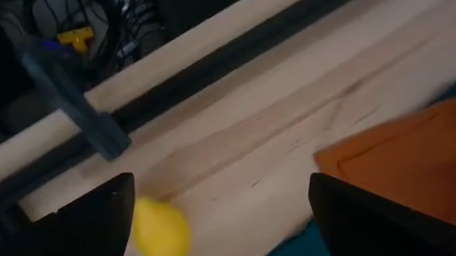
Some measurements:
Does the lemon located at (x=162, y=233) lie left or right of the jaws?
Left

where's the black frame rail located at (x=203, y=82) from the tool tip, lateral vertical and depth
In m, please.
Left 0.005 m, then up 0.014 m, then forward 0.137 m

The lemon located at (x=162, y=233): how far in front of the fingers, along the direction the hand points in m?
0.098 m

To line the tool tip up with the lemon located at (x=162, y=233), do you move up or down in the image?
Down

